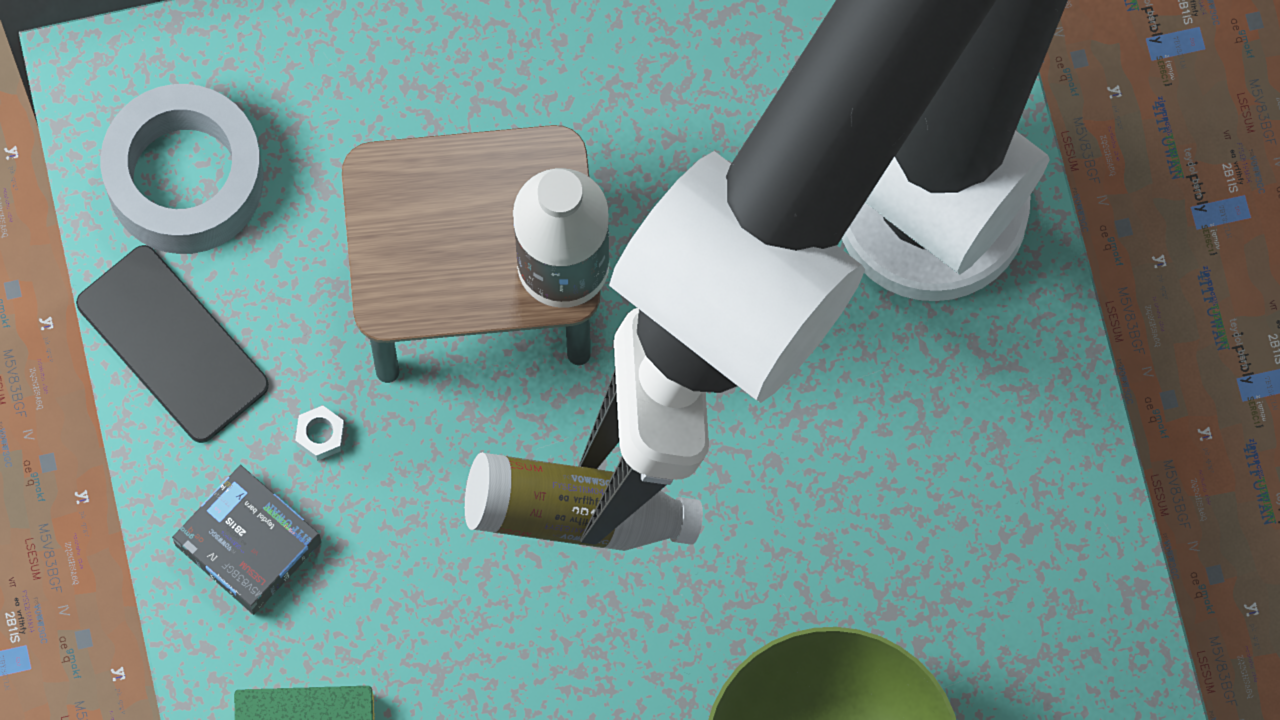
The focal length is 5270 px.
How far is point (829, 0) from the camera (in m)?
3.897
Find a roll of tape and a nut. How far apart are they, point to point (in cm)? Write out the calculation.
Roll of tape: pixel (159, 121), depth ≈ 383.8 cm
Nut: pixel (320, 418), depth ≈ 379.8 cm
Gap in the image plane ≈ 24.7 cm
Depth gap = 383.8 − 379.8 = 4.0 cm
Distance = √(gap in the image plane² + depth gap²) = √(24.7² + 4.0²) = 25.0 cm
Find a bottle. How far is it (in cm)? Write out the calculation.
Position in the image: (562, 237)
Opposite edges: (515, 238), (608, 238)
Span in the image = 608 − 515 = 93 px
Real span ≈ 6.3 cm
Distance from the camera = focal length × real span / span in the image = 5270 × 6.3 / 93 = 357.0 cm
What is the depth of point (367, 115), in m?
3.873
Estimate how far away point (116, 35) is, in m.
3.889
